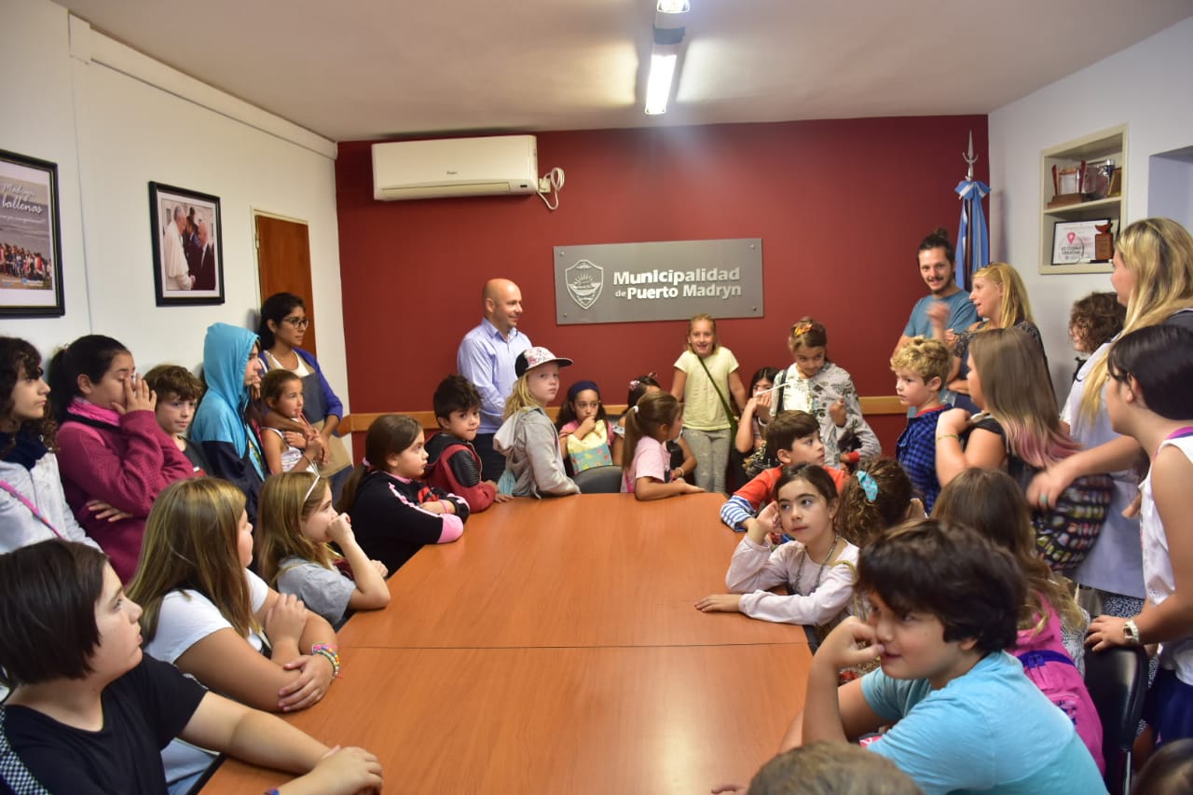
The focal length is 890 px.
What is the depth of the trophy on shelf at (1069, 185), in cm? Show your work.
Opposite edges: (1055, 164), (1055, 207)
True size ≈ 24.0 cm
Size in pixels = 207 − 164 = 43 px
Distance from the camera = focal length × true size ÷ size in pixels = 890 × 24.0 ÷ 43 = 496.7 cm
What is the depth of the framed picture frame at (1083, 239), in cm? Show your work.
Opposite edges: (1053, 231), (1112, 231)
True size ≈ 32.4 cm
Size in pixels = 1112 − 1053 = 59 px
Distance from the camera = focal length × true size ÷ size in pixels = 890 × 32.4 ÷ 59 = 488.7 cm
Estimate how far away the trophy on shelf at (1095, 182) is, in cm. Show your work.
Opposite edges: (1097, 162), (1097, 200)
True size ≈ 20.0 cm
Size in pixels = 200 − 162 = 38 px
Distance from the camera = focal length × true size ÷ size in pixels = 890 × 20.0 ÷ 38 = 468.4 cm
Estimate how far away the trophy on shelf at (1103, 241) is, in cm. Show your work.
Opposite edges: (1106, 220), (1105, 263)
True size ≈ 22.1 cm
Size in pixels = √((1106 − 1105)² + (263 − 220)²) = 43 px
Distance from the camera = focal length × true size ÷ size in pixels = 890 × 22.1 ÷ 43 = 457.4 cm
